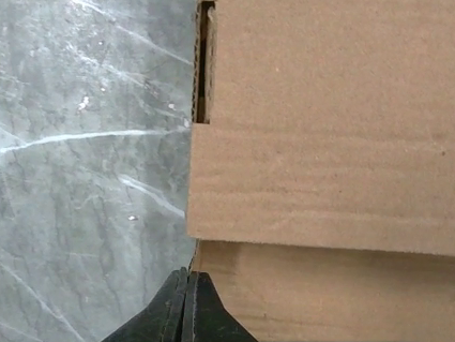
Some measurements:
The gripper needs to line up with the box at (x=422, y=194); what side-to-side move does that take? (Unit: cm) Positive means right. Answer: 6.0
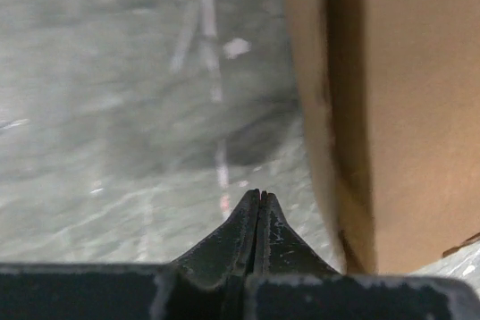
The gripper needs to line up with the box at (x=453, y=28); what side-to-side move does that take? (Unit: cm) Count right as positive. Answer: 5.1
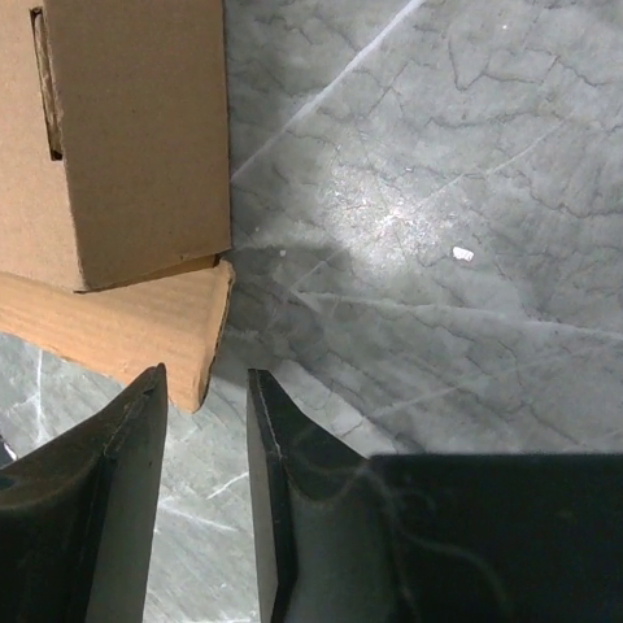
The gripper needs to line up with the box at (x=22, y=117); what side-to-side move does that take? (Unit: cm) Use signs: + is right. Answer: -4.1
